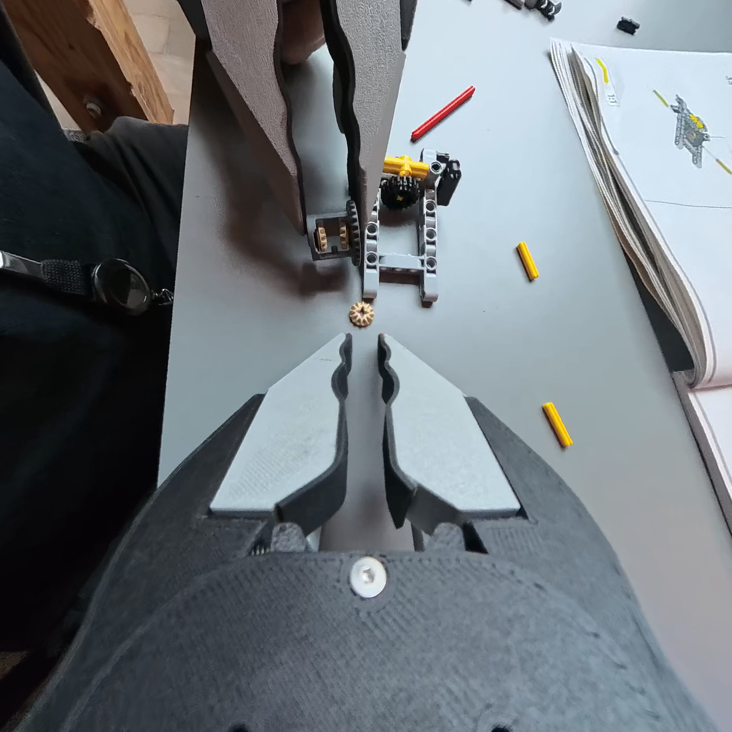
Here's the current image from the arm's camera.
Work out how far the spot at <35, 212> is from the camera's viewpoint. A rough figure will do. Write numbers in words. Six inches
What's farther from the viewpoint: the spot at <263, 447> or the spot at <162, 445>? The spot at <162, 445>
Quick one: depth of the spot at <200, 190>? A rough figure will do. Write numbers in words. Six inches
